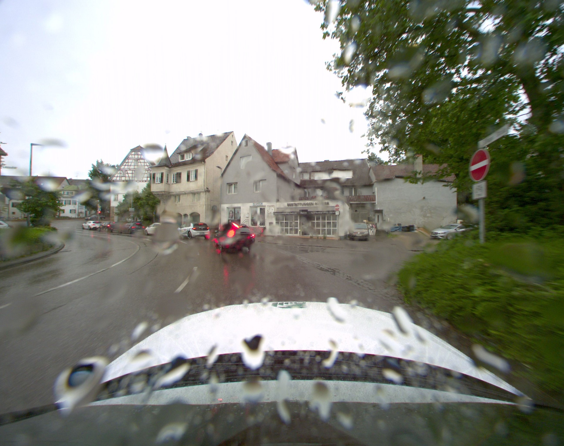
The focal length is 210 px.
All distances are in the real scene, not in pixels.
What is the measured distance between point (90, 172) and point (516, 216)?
91866 millimetres

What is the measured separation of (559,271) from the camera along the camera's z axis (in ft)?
7.59

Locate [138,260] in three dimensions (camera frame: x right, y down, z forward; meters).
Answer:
(-6.46, 1.66, 9.23)

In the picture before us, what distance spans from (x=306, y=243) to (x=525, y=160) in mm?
12081

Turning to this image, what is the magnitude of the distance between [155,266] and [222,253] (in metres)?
3.35

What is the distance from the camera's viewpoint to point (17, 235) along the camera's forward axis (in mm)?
9323

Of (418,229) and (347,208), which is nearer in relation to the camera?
(347,208)

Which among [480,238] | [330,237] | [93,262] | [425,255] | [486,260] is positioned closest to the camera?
[486,260]

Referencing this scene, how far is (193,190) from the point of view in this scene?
1102 inches

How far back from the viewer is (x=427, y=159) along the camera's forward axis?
20.7 ft

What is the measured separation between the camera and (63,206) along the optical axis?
1601 cm

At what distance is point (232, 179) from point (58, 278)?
2026 cm

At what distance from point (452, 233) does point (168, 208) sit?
110ft

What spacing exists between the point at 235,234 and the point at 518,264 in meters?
9.69

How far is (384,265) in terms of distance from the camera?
319 inches

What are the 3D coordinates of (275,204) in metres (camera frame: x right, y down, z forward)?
(-1.14, -1.85, 22.93)

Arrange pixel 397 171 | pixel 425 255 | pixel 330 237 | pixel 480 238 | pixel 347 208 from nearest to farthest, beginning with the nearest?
pixel 480 238 → pixel 425 255 → pixel 330 237 → pixel 347 208 → pixel 397 171

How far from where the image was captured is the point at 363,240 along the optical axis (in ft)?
63.9

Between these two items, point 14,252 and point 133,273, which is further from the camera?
point 14,252

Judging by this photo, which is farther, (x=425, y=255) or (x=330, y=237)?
(x=330, y=237)

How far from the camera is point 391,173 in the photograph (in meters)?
27.9

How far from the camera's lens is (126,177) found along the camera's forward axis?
52.0 metres

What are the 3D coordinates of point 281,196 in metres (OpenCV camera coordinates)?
(-0.47, -2.81, 24.32)
